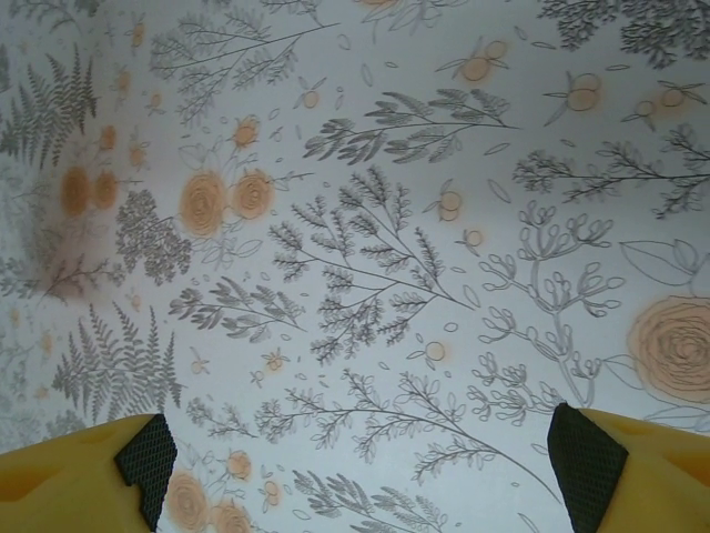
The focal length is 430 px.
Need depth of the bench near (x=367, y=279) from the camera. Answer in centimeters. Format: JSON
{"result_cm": 21.9}
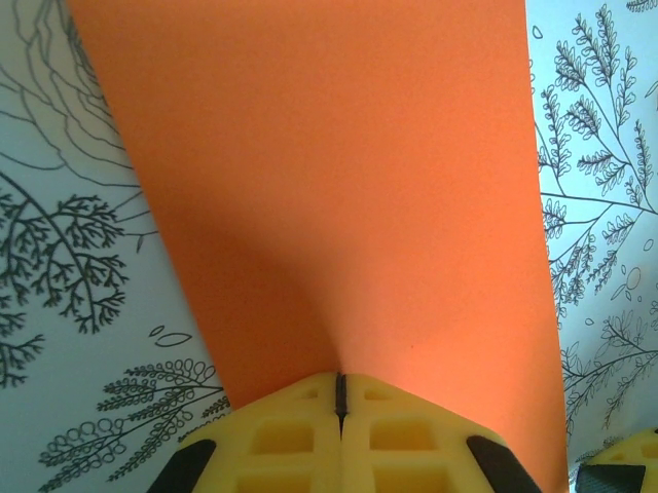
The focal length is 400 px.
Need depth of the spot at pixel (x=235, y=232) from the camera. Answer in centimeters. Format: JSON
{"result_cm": 7.5}
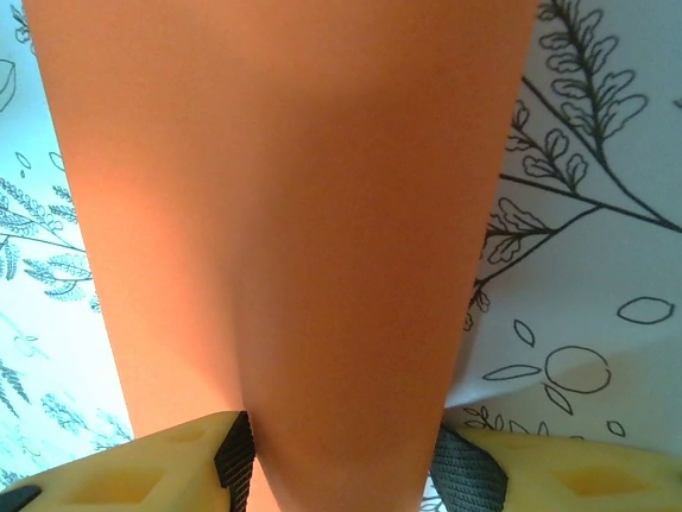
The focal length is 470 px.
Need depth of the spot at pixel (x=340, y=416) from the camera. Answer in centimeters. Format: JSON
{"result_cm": 8.5}
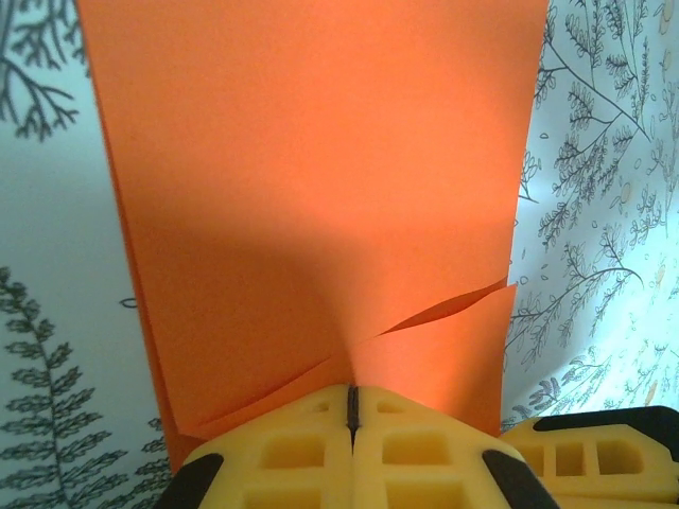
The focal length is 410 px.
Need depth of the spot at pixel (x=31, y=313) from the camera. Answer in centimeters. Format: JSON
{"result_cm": 5.3}
